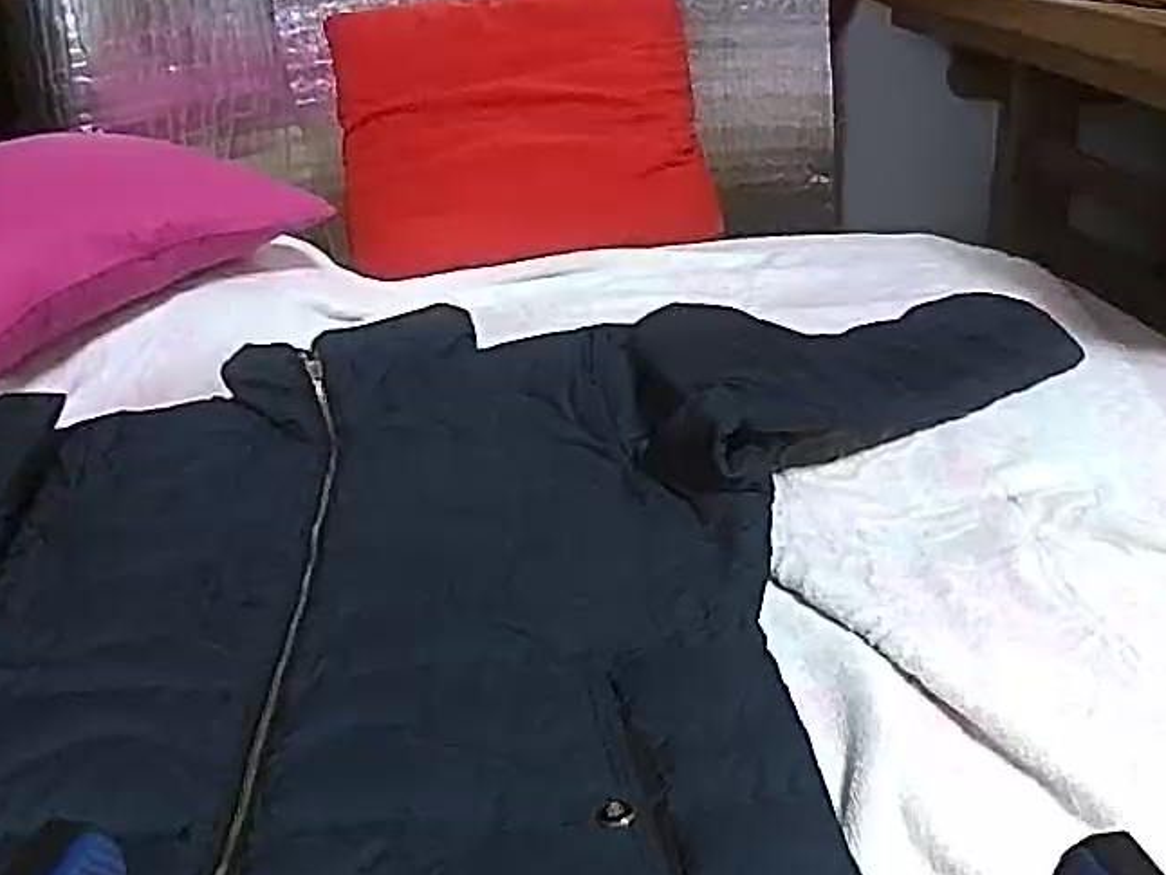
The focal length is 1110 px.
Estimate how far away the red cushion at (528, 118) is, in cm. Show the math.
Actual span: about 40.3 cm
Endpoints: (344, 140), (689, 99)
Apparent span = sqrt((689 - 344)^2 + (140 - 99)^2) = 347 px
Distance = focal length * actual span / apparent span = 1110 * 40.3 / 347 = 128.9 cm
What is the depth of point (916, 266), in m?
1.02
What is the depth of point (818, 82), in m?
1.34
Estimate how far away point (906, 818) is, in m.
0.44
